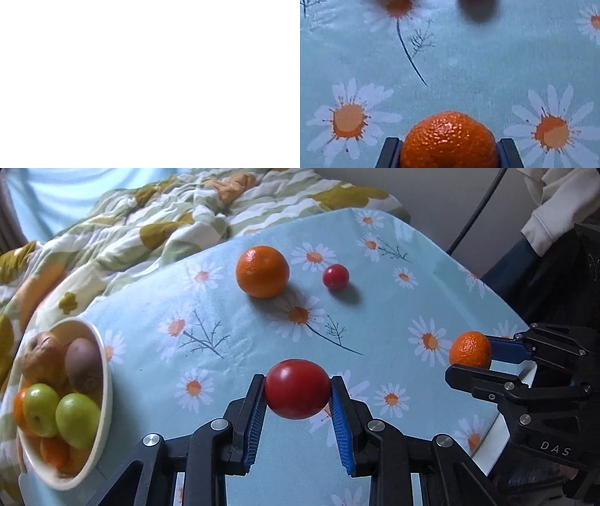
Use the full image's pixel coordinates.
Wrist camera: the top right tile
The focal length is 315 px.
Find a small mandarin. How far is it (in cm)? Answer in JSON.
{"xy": [449, 159], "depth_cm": 9.9}
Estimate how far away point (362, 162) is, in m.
0.19
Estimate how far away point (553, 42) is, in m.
0.22
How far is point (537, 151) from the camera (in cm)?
18.1
